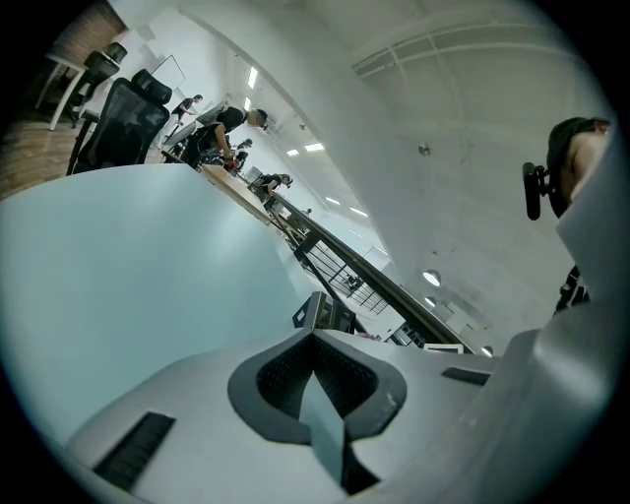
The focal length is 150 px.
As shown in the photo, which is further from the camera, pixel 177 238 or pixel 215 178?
pixel 215 178

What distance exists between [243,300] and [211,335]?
0.11 meters

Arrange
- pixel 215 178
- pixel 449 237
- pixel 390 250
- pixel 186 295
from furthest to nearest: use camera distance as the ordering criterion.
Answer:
1. pixel 390 250
2. pixel 449 237
3. pixel 215 178
4. pixel 186 295

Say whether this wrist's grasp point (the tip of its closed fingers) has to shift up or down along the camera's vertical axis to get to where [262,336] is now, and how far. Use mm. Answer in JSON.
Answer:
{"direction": "down", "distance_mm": 96}

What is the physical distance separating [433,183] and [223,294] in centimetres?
355.7

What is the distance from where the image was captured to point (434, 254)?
3.56 metres

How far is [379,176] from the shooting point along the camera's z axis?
2.67m

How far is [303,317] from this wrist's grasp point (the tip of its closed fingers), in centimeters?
22.6

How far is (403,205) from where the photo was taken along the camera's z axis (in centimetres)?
321.9

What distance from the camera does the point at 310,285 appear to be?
69.0cm

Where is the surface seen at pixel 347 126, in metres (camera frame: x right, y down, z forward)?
(0.547, -2.013, 1.961)

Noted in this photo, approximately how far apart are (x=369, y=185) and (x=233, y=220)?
114.85 inches

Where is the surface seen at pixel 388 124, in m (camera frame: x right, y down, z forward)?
(1.273, -2.175, 1.941)

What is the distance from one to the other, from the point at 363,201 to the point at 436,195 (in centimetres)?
155.7

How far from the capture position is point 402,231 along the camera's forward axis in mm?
3847

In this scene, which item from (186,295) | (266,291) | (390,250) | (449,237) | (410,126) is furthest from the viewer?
(390,250)

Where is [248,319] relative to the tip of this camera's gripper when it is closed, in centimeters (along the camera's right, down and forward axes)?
(-12.5, 6.9, 13.2)

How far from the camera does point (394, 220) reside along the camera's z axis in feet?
11.56

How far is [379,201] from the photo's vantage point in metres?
3.09

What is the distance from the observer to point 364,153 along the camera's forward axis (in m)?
2.31

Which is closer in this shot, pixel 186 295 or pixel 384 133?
pixel 186 295

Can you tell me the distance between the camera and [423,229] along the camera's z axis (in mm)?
3298

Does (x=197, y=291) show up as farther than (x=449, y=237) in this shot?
No

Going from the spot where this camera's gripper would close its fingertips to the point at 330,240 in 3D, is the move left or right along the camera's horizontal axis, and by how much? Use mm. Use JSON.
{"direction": "right", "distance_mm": 94}

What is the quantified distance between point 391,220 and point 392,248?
1.16 metres

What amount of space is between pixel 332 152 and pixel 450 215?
2763 mm

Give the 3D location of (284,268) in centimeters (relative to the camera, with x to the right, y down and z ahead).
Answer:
(-12.1, 7.2, 61.5)
